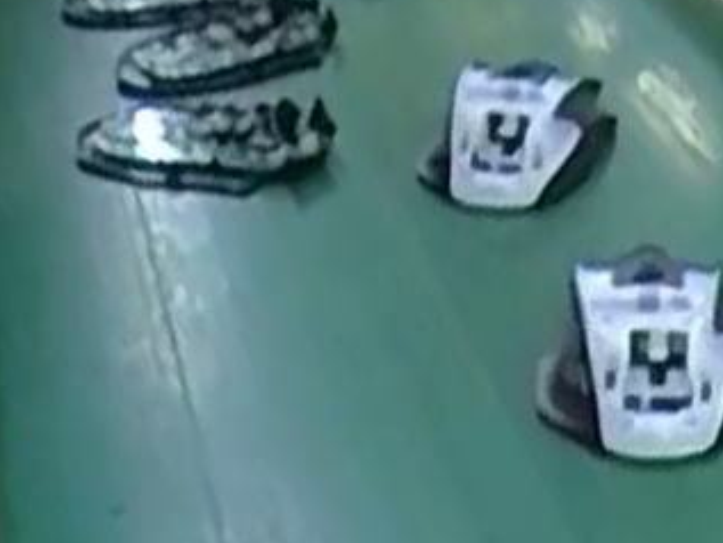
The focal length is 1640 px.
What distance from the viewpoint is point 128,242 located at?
0.702 m

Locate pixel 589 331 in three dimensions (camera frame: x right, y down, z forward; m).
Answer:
(0.079, 0.021, 0.561)

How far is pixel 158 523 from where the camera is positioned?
0.536 metres

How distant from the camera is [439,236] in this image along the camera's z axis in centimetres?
70.0

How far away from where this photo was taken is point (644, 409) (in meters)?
0.559

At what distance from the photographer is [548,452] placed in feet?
1.830

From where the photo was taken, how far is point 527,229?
0.701m

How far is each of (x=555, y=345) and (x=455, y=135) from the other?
0.140 metres

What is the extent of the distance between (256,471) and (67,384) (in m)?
0.110

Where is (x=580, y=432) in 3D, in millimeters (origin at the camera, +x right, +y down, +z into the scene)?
(75, 55, 554)

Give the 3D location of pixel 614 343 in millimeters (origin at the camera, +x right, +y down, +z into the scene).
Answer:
(87, 25, 559)

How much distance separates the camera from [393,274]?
2.241ft

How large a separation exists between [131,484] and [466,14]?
0.520m

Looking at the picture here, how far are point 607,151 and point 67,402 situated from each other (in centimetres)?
27.0

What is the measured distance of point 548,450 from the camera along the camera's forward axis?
0.558 meters

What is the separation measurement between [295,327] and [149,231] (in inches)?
3.46

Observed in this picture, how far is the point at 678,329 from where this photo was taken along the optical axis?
56.5 centimetres
